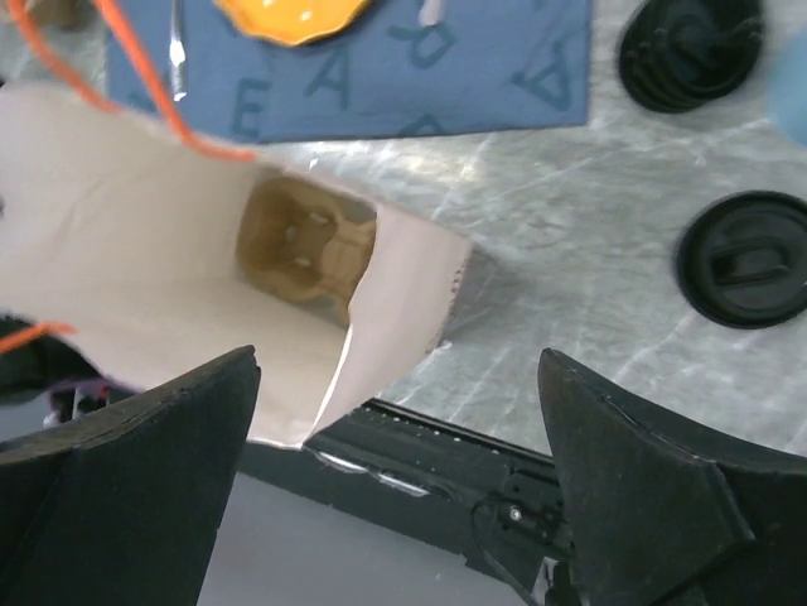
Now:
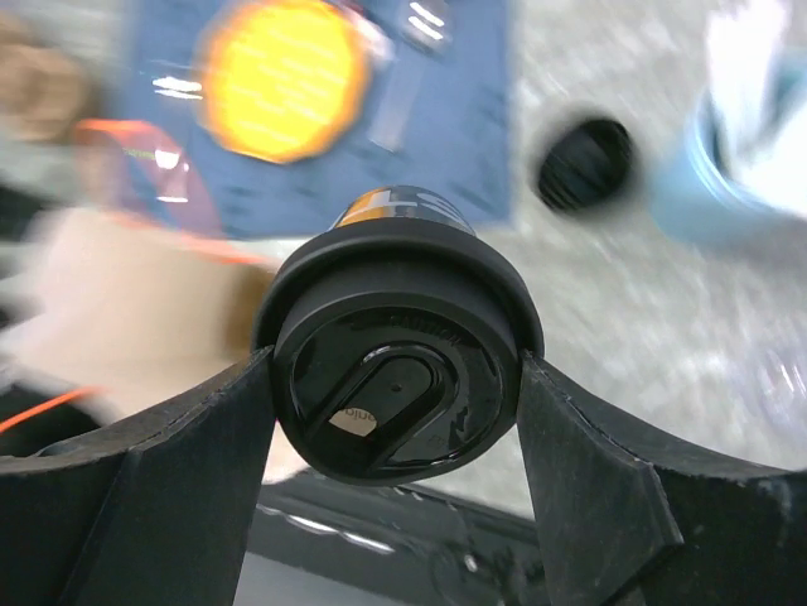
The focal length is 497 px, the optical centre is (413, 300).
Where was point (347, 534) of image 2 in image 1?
[379, 474]
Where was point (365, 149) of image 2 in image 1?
[397, 25]
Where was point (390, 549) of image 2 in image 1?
[425, 492]
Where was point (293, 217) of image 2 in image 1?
[312, 114]
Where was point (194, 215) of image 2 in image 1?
[195, 113]
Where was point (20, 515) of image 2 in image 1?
on the gripper
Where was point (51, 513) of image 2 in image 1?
on the gripper
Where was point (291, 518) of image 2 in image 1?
[321, 455]
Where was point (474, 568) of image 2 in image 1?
[518, 518]
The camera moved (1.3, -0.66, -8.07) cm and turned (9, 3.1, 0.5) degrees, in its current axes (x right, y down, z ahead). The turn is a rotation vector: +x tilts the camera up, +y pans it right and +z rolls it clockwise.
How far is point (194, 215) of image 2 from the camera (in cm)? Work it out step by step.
Match in image 1: (195, 113)
Lens distortion: small
With the camera's turn undone = (195, 113) rotated by (-9, -3.1, -0.5) degrees = (172, 196)
Disparity in x = 172 - 194 = -22 px
Pixels from centre = 172 - 413 = -241 px
Depth = (focal length * move right - pixels from centre * move ahead) / disparity = (497 * 1.3 - (-241) * (-8.07)) / (-22) = (646.1 - 1944.87) / (-22) = -1298.77 / (-22) = 59.0 cm
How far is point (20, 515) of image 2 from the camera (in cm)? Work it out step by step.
Match in image 1: it moves with the camera, so can't triangulate
Estimated depth: about 5.3 cm
